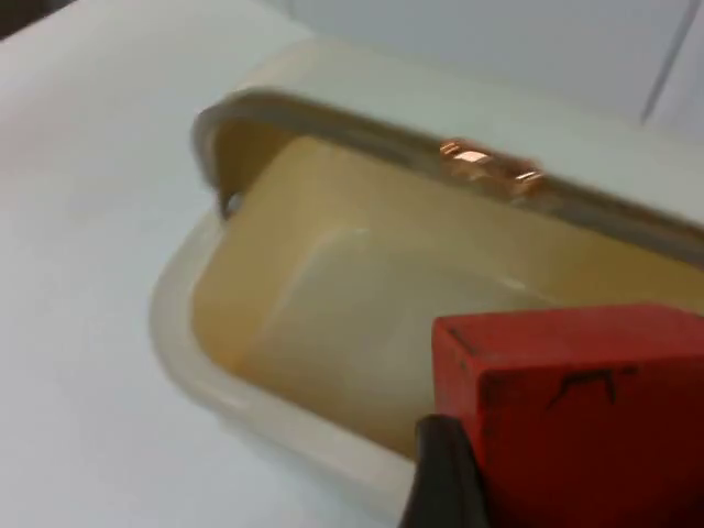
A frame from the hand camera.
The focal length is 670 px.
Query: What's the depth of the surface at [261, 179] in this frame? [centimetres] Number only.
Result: 45.0
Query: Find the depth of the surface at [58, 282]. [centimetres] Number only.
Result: 56.7
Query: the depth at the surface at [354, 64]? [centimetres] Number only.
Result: 68.1
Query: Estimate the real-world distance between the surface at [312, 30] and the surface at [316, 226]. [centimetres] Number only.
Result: 32.4
